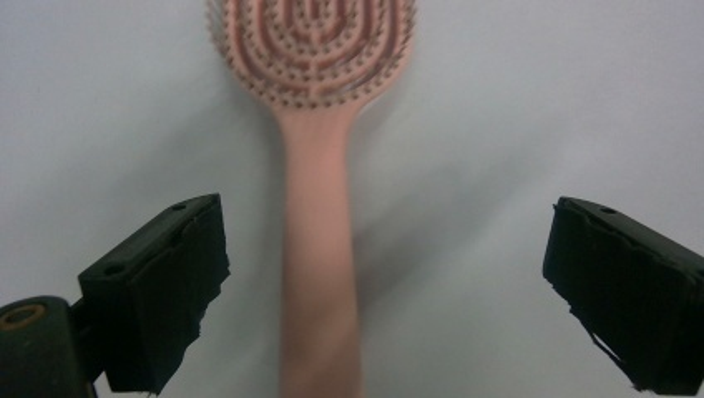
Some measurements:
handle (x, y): (321, 274)
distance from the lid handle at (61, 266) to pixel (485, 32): no lid handle visible
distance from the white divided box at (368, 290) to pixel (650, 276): not in this picture
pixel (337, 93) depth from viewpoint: 0.125 meters
